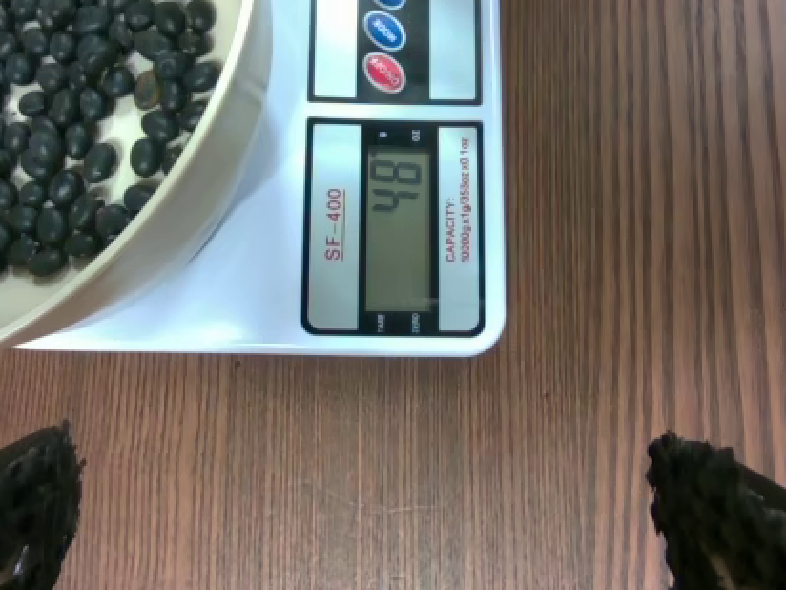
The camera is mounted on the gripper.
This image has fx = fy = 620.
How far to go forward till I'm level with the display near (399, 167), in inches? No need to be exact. 5 in from the fingertips.
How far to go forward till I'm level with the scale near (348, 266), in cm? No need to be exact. Approximately 10 cm.
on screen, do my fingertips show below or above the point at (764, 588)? In the frame, the fingertips are above the point at (764, 588).
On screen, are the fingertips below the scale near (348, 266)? Yes.
